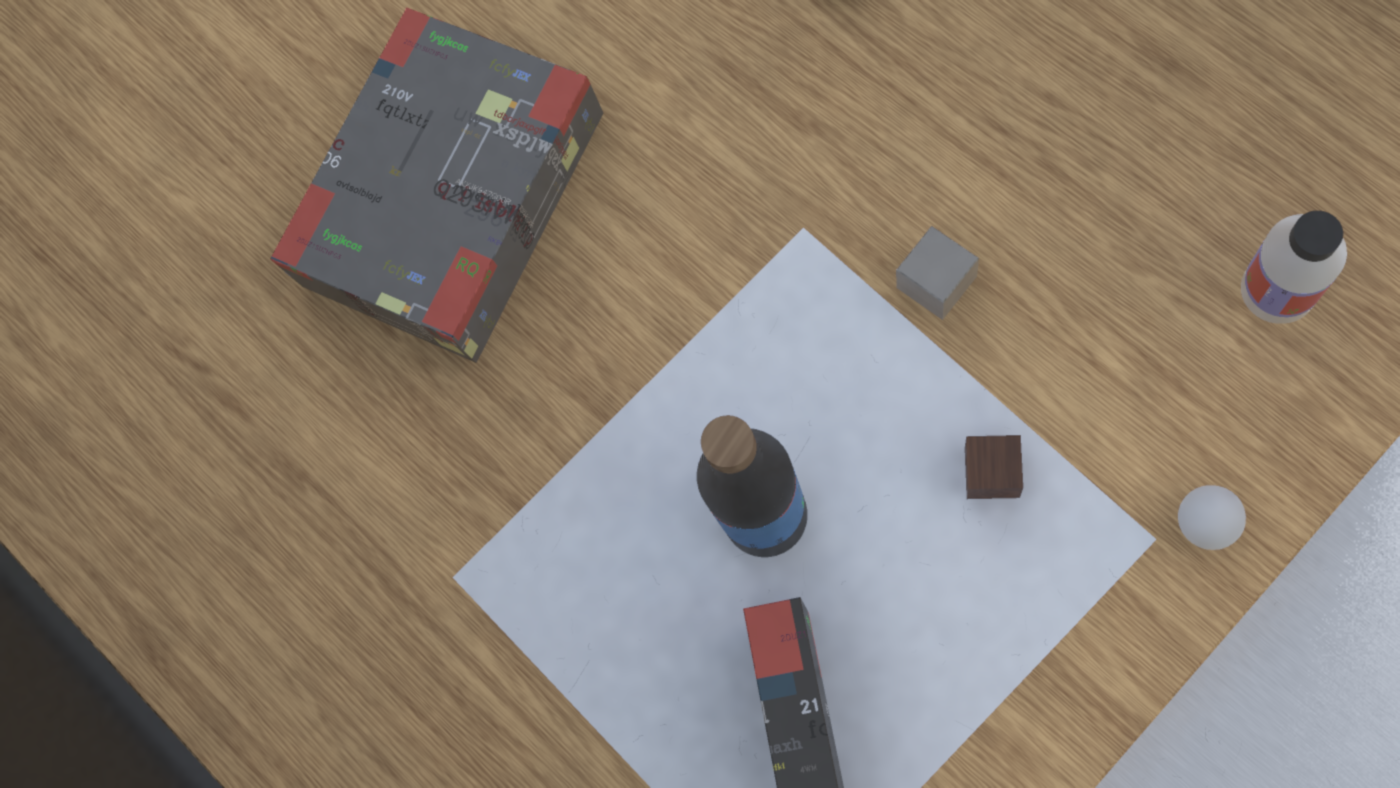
Range to the block seen at (937, 272)? Roughly is fine.
It's 108 centimetres away.
What's the z-distance of the surface at (805, 529) from the camera? Roughly is fine.
Its depth is about 108 centimetres.
How far into the scene is the ball seen at (1211, 517), counting from the camera? Roughly is fine.
101 centimetres or so.
What's the distance from my viewpoint to the bottle seen at (1294, 267)? Roughly is fine.
About 100 centimetres.
camera to the surface at (550, 172) distance pls
Roughly is fine.
Looks like 113 centimetres.
